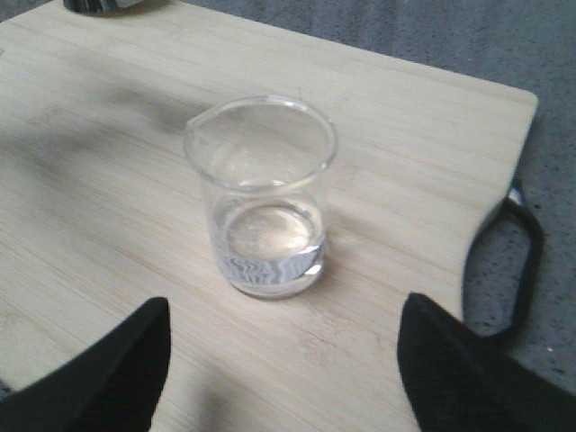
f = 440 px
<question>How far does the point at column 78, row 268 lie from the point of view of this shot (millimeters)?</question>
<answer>Approximately 176mm.</answer>
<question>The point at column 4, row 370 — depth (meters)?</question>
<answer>Maybe 0.148m.</answer>
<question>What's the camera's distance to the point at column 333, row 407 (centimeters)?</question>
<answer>The depth is 13.8cm.</answer>
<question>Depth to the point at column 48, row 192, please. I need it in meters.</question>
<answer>0.208m or so.</answer>
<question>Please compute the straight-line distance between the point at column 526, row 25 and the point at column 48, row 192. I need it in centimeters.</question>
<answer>I get 38.4cm.</answer>
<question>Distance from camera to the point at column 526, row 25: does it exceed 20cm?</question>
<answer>yes</answer>
